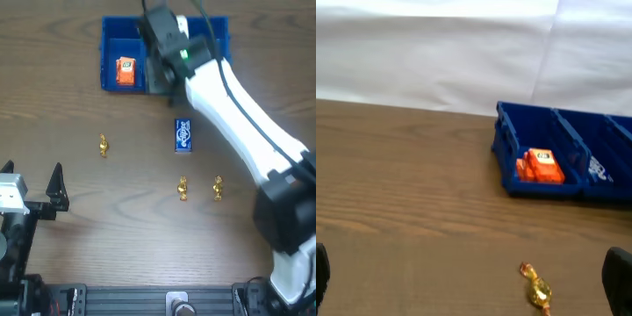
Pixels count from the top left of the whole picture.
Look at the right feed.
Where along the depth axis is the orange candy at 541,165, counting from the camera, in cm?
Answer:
39.9
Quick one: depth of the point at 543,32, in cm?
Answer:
53.9
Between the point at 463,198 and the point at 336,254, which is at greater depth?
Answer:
point at 463,198
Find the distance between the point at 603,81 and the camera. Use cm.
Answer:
60.7
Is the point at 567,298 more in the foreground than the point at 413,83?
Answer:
yes
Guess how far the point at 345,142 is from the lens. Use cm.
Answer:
44.5
